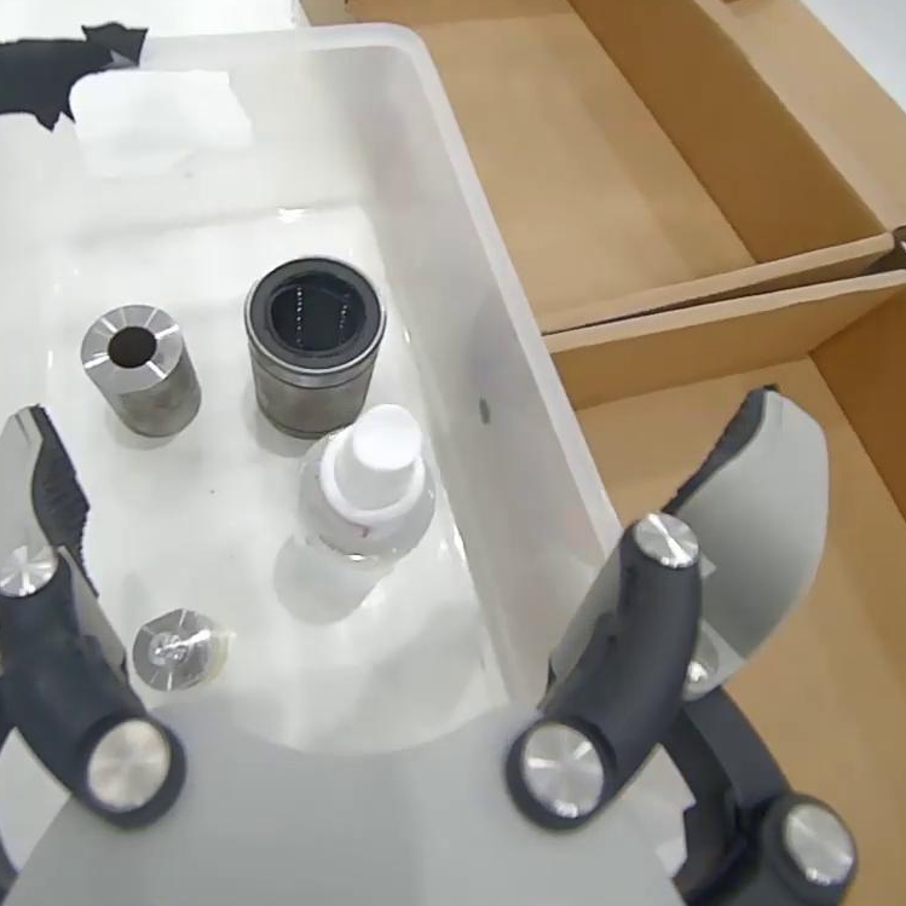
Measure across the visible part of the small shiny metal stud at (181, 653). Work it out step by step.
Physical size ≈ 2.5 cm
Edges: (165, 613), (194, 686)
Size in the image = √((194 - 165)² + (686 - 613)²) = 79 px
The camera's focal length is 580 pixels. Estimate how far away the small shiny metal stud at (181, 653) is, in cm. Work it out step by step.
Distance = focal length × physical size / size in the image = 580 × 2.5 / 79 = 18.4 cm
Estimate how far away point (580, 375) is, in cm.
24.8
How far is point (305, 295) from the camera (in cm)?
22.8
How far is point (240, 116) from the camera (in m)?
0.26
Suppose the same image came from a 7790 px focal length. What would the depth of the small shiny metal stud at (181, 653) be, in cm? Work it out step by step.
Distance = focal length × physical size / size in the image = 7790 × 2.5 / 79 = 246.5 cm
